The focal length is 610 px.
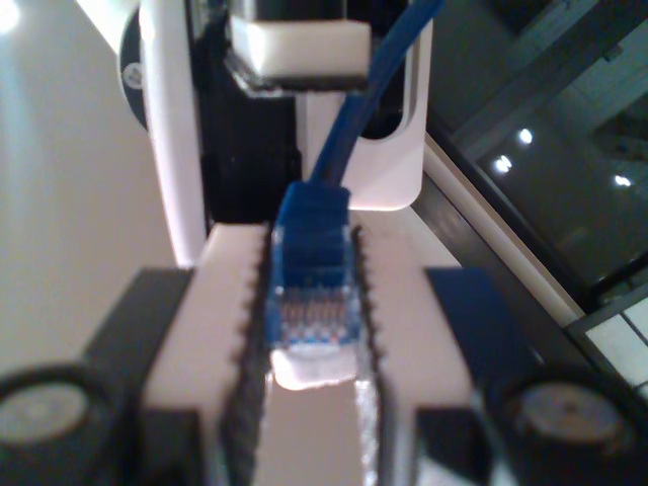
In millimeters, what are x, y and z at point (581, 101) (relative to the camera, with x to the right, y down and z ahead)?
(917, -512, 2192)

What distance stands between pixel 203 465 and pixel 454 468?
0.090 feet

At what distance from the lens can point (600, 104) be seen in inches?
86.16

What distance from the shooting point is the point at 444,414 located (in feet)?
0.247

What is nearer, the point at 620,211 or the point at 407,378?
the point at 407,378

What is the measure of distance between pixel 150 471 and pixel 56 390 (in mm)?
16

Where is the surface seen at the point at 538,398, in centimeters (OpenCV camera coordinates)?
(2.6, 1.8, 7.4)

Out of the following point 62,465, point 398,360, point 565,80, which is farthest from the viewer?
point 565,80

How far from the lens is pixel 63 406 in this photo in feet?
0.239

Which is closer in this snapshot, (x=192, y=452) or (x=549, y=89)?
(x=192, y=452)

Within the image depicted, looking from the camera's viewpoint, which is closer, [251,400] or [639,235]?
[251,400]

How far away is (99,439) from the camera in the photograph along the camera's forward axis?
0.216ft

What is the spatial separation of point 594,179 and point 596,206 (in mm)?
93

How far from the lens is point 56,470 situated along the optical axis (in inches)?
2.44

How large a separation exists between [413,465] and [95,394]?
1.46 inches

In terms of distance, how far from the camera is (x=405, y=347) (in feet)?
0.283

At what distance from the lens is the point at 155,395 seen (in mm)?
76

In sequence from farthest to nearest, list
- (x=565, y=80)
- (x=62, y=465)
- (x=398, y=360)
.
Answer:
(x=565, y=80) → (x=398, y=360) → (x=62, y=465)

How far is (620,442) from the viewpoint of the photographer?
6.6cm

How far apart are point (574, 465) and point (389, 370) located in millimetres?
25

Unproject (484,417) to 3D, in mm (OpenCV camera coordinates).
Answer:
(19, 20, 72)

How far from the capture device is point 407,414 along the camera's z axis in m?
0.074

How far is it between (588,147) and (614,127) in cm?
11.0
